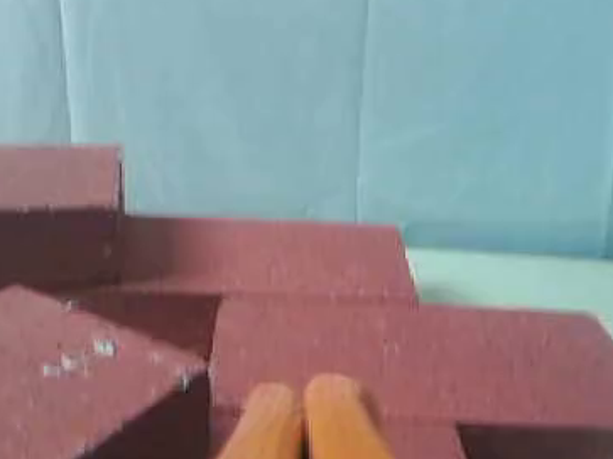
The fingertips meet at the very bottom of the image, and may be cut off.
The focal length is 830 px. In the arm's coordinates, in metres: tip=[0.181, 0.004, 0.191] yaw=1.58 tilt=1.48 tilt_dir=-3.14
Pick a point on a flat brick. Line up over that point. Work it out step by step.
Flat brick: at (450, 377)
Spot straight below the gripper: below the picture
Error right in the picture ≈ 0.083 m
Error up in the picture ≈ 0.258 m
Picture right, in the arm's axes = (cos(yaw), sin(yaw)) = (cos(1.58), sin(1.58)) = (-0.009, 1.000)
Picture up, in the arm's axes = (-sin(yaw), cos(yaw)) = (-1.000, -0.009)
Move = error right * picture right + error up * picture up = 0.083 * (-0.009, 1.000) + 0.258 * (-1.000, -0.009) = (-0.259, 0.081) m
Target = tip + move = (0.181, 0.004) + (-0.259, 0.081) = (-0.078, 0.085) m
Length of the move = sqrt((-0.259)^2 + 0.081^2) = 0.271 m
Already lined up (within 0.02 m)? 0.271 >= 0.02, so no
